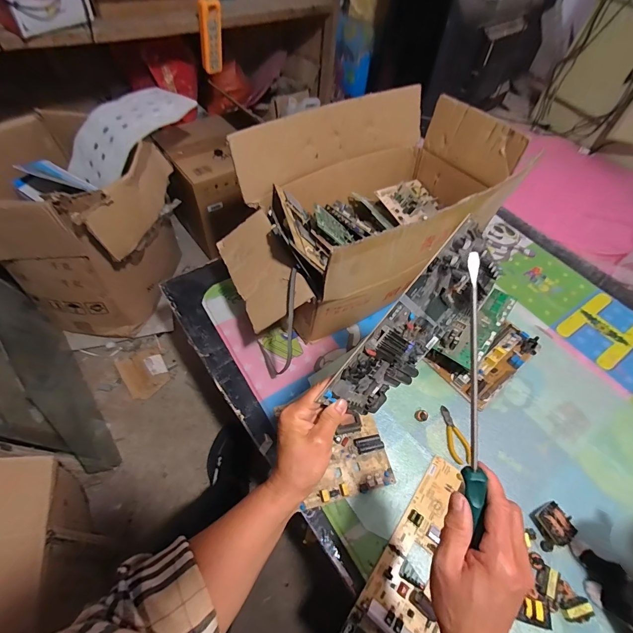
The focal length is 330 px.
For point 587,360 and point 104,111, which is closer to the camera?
point 587,360

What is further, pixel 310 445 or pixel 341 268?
pixel 341 268

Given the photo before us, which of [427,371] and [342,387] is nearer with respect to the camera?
[342,387]

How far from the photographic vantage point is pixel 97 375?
37.69 inches

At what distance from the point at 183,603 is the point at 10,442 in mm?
477

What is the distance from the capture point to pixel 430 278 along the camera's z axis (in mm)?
347

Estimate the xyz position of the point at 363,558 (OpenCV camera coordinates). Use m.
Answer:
(0.073, 0.376, 0.517)

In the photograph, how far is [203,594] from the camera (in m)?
0.30

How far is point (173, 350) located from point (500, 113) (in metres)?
1.80

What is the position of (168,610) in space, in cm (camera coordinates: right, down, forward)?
(-12.9, 25.7, 29.0)

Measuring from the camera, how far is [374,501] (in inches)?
21.90

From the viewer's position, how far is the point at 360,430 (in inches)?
24.18

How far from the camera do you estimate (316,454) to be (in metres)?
0.34

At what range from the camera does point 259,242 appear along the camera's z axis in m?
0.65

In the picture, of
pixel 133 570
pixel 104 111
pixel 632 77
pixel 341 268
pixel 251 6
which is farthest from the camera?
pixel 632 77

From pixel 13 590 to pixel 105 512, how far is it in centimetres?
33.4

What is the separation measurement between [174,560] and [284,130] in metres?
0.73

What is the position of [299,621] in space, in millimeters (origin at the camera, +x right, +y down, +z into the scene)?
(-35, 626, 680)

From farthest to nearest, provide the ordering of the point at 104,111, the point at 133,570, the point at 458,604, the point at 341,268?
1. the point at 104,111
2. the point at 341,268
3. the point at 133,570
4. the point at 458,604

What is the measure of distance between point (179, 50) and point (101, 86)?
28.8cm

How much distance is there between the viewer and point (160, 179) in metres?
0.91

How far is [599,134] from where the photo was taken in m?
1.35

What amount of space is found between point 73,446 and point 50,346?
36.0cm
